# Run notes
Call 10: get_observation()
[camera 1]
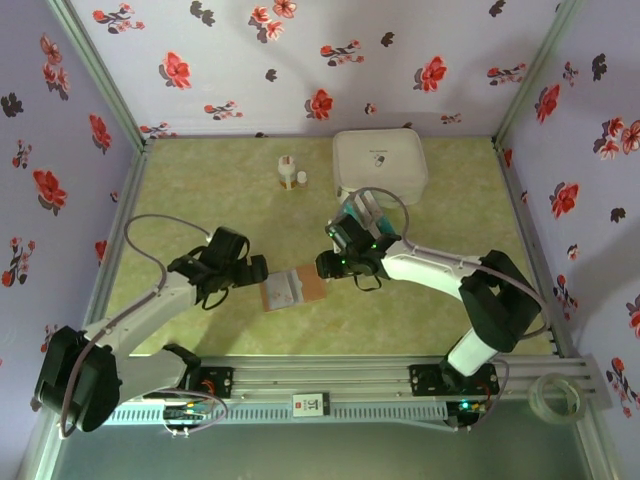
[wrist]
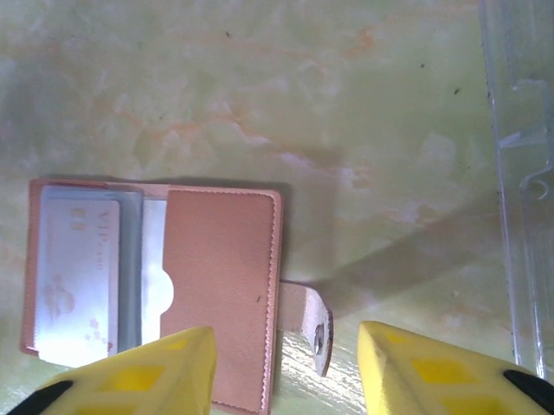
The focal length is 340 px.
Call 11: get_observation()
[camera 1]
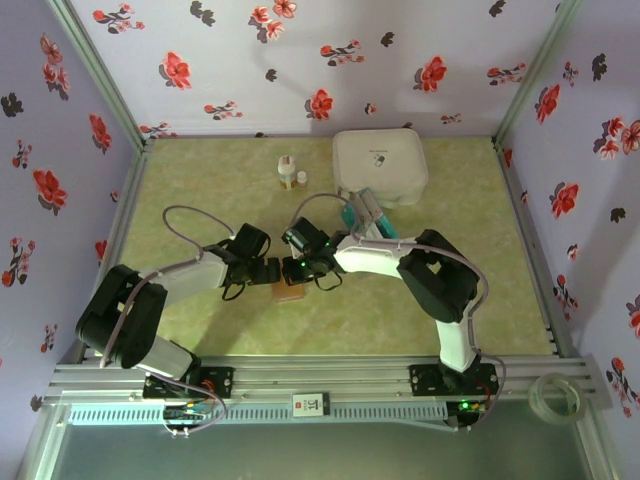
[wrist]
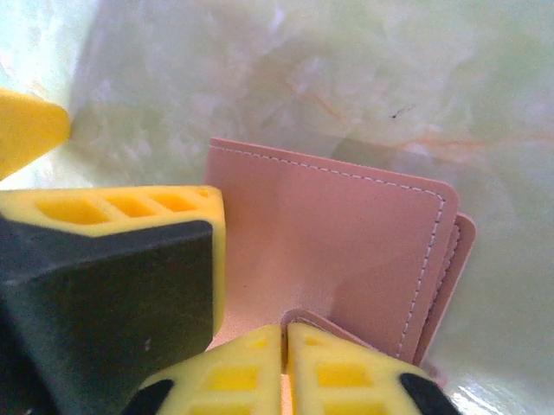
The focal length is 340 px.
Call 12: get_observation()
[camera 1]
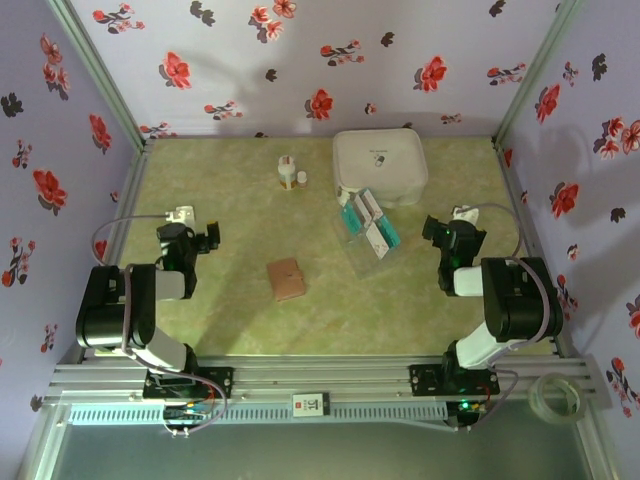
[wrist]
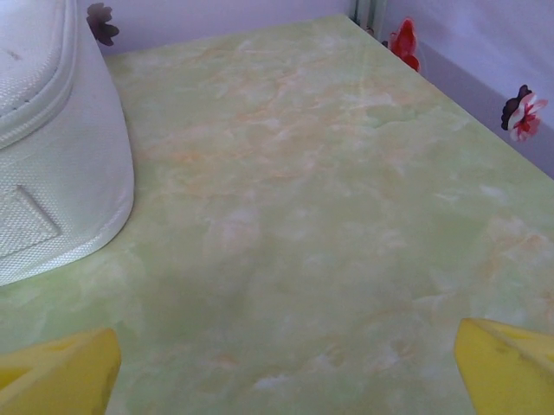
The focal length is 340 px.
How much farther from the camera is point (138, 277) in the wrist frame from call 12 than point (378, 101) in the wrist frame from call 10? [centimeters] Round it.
4
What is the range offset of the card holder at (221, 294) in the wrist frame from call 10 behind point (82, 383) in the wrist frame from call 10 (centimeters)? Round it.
10
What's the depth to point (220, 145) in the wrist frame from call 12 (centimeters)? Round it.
25
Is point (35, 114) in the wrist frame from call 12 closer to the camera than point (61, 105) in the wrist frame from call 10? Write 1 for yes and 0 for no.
1
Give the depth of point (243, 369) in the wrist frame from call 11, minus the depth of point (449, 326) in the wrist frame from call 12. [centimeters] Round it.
-9
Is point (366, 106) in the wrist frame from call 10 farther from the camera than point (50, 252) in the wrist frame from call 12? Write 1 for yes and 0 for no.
0
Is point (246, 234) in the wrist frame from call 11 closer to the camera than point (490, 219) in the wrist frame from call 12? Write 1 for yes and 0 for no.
1
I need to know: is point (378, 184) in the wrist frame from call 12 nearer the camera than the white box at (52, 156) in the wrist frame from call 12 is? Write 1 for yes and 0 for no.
0
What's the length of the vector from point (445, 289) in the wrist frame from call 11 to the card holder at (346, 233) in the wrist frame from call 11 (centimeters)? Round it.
3
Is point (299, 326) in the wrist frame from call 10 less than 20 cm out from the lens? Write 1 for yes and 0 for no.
1
